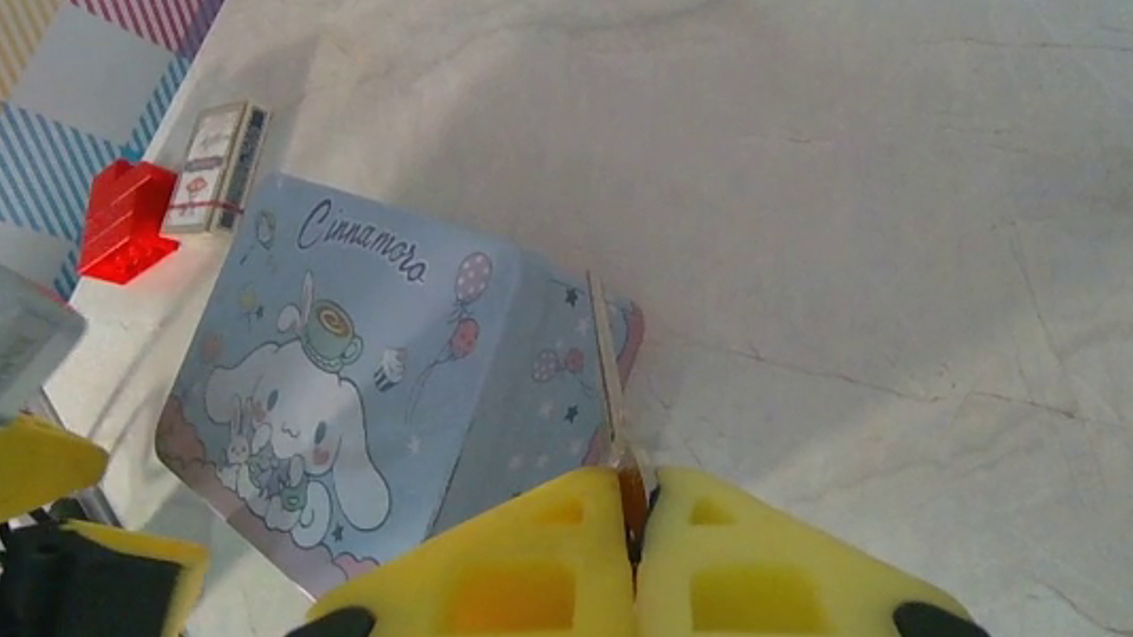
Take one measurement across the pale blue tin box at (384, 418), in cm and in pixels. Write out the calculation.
True size ≈ 12.6 cm
Edges: (313, 592), (462, 229)
Apparent size = √((462 - 313)² + (592 - 229)²) = 392 px
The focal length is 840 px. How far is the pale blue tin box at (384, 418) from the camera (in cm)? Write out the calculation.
Distance from the camera = focal length · true size / apparent size = 840 · 12.6 / 392 = 27.0 cm
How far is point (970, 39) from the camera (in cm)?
28.1
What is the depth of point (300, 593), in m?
0.377
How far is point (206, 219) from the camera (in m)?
0.501
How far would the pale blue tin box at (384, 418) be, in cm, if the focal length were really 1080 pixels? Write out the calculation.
Distance from the camera = focal length · true size / apparent size = 1080 · 12.6 / 392 = 34.7 cm
